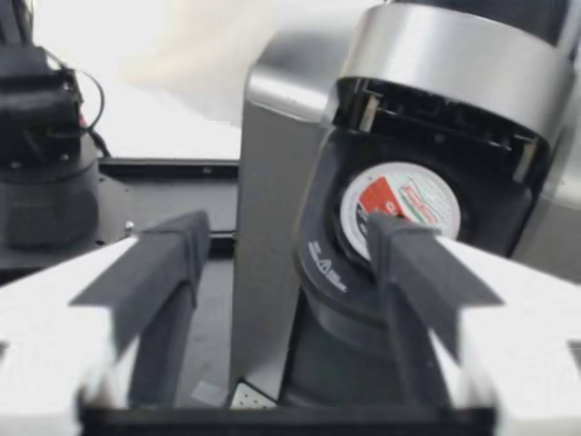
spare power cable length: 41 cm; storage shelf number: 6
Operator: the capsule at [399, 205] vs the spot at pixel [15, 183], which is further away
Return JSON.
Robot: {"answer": "spot at pixel [15, 183]"}
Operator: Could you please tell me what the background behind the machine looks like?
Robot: There is a bright white area in the background, with dark equipment and a dark surface below it.
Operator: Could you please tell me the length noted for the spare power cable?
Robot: The spare power cable is noted as 41 cm long.
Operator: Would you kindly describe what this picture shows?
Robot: A gripper's fingers are in front of a black and silver machine that looks like a coffee maker, with a round, printed-lid pod sitting in its open holder.
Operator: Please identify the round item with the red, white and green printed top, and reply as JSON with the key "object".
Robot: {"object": "coffee capsule"}
